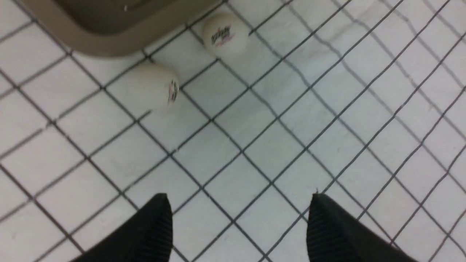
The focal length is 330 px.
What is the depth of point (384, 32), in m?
0.377
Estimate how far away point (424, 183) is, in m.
0.337
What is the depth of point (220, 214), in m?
0.290
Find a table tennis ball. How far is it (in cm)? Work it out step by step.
Position in the image: (153, 86)
Edges: (126, 86), (179, 86)
Size in the image = 179 − 126 = 53 px
Physical size ≈ 4.6 cm
Distance from the camera = focal length × physical size ÷ size in the image = 330 × 4.6 ÷ 53 = 28.6 cm
